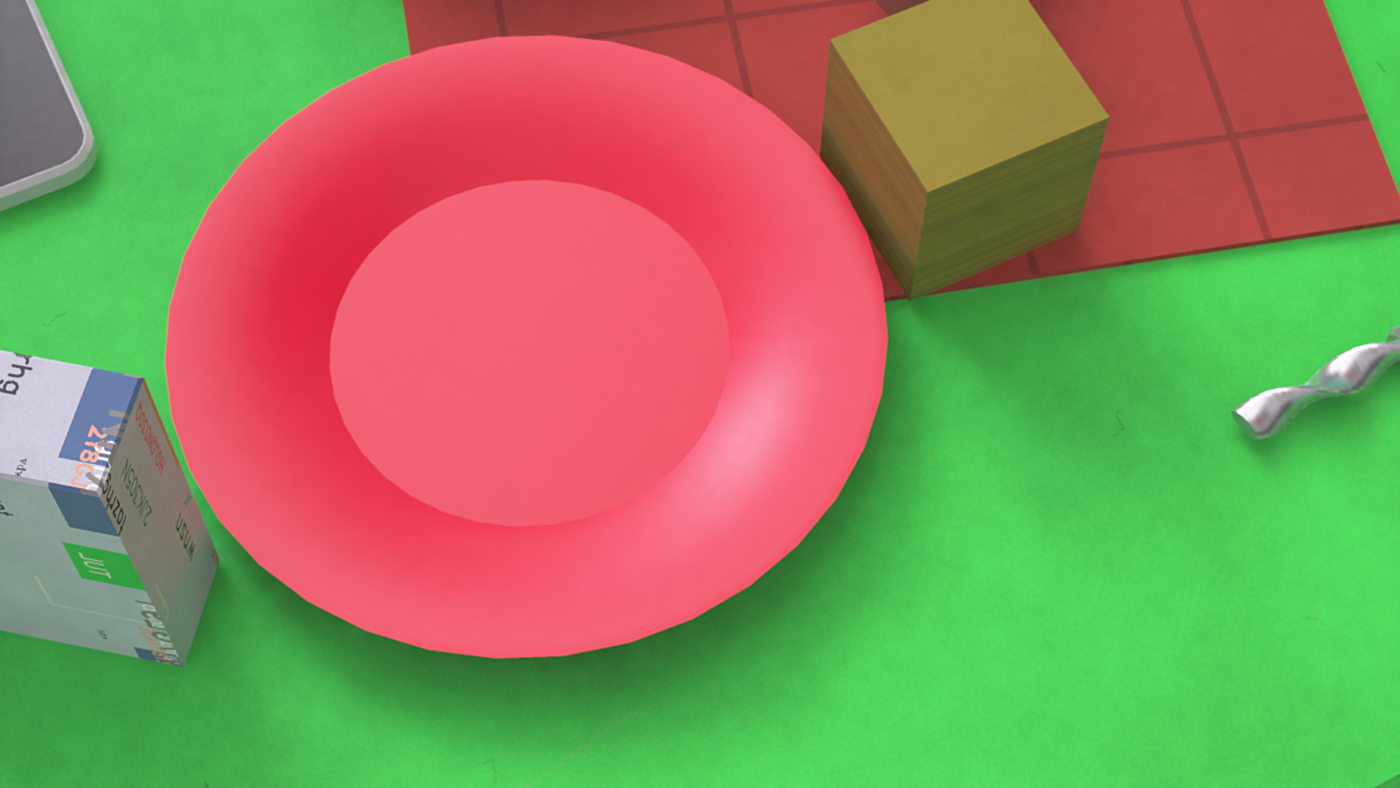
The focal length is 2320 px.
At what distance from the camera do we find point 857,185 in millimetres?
566

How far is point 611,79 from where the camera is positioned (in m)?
0.580

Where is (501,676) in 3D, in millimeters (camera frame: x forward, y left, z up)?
(519, 44, -63)

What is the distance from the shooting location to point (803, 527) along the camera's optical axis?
518mm

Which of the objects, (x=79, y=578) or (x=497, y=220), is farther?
(x=497, y=220)

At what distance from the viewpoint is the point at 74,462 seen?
44.7 centimetres

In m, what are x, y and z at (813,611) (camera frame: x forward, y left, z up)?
(0.527, -0.026, -0.049)

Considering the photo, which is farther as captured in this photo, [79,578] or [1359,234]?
[1359,234]

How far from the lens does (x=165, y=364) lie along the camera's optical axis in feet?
1.764

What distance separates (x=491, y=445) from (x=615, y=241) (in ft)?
0.206

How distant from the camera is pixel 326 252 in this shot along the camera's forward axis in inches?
22.08

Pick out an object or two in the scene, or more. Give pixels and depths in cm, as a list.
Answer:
- plate [526,346]: 55.3 cm

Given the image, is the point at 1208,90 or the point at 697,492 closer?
the point at 697,492

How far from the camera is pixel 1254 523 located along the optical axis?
0.539 meters

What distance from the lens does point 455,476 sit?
1.758 feet

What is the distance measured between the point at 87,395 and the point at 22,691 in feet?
0.315

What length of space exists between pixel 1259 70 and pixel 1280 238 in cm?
5.1

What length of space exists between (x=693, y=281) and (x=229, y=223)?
0.112 metres
